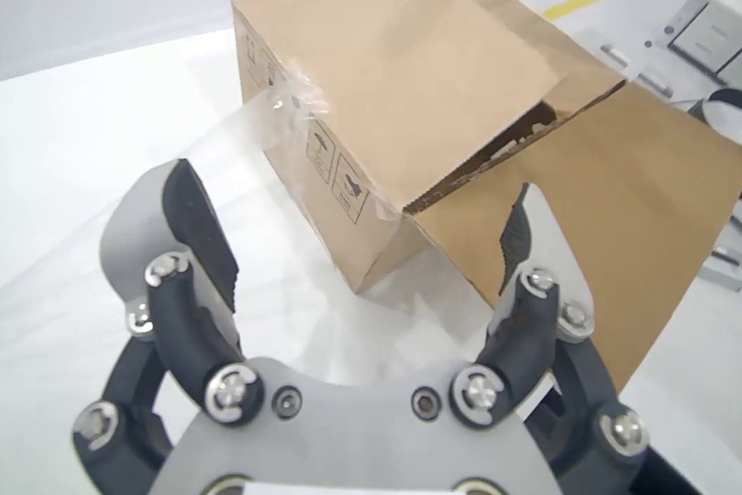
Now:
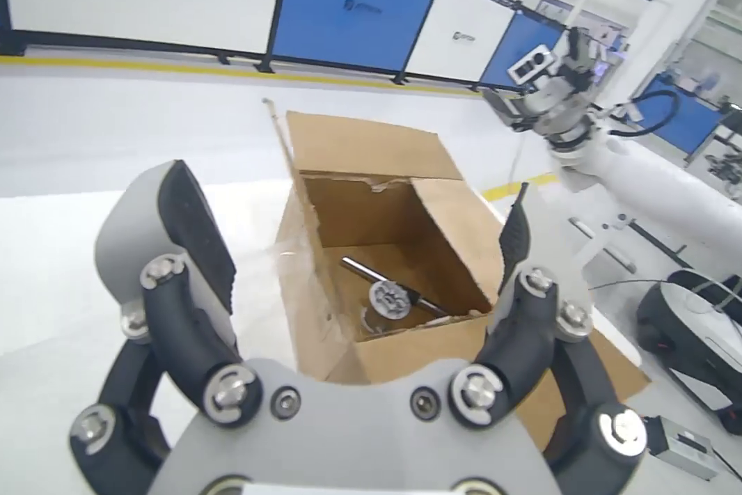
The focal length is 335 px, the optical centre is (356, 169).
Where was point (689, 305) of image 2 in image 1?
[733, 122]
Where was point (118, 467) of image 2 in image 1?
on the gripper
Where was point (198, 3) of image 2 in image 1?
out of view
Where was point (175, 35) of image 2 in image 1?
out of view
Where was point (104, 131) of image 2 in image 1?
[69, 35]
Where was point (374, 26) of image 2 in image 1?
out of view
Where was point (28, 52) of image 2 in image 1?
out of view
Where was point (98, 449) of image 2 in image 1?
on the gripper
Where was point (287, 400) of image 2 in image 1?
on the gripper
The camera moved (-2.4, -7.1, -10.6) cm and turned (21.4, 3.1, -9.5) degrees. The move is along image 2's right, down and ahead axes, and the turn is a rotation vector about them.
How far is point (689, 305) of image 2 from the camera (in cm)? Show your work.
In image 1: (733, 122)
Lens distortion: too large to triangulate
Depth by eye: about 139.2 cm
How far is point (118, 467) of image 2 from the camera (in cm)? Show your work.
In image 1: it moves with the camera, so can't triangulate
Depth by eye: about 5.9 cm
